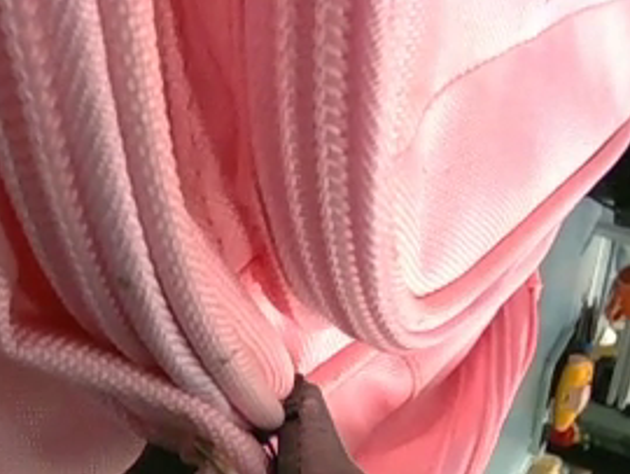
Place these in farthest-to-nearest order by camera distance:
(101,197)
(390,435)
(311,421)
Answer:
(390,435) > (311,421) > (101,197)

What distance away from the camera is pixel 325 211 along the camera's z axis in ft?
0.37

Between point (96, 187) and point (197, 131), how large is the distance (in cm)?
1.8

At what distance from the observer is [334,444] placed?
11.3 centimetres

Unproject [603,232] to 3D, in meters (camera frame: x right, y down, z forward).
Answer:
(0.289, -0.004, 0.941)

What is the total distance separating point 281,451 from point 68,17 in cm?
5.6

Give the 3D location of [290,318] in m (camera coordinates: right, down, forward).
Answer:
(-0.004, 0.012, 0.129)

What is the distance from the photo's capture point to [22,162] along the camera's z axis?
0.300 feet

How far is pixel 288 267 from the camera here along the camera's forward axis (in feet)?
0.39

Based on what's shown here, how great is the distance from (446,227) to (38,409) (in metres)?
0.07

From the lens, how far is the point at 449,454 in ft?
0.73

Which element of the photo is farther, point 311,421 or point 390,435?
point 390,435

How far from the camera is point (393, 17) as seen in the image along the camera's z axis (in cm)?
10.2

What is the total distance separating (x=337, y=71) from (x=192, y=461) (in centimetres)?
4.8

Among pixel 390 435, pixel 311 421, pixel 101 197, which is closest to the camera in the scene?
pixel 101 197

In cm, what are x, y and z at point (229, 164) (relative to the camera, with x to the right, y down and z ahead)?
(-1.0, -0.9, 11.1)

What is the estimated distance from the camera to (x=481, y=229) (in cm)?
17.1

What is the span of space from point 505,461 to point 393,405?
2.470 ft

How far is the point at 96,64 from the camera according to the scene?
87mm

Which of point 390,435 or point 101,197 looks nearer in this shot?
point 101,197

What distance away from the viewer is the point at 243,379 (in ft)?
0.36
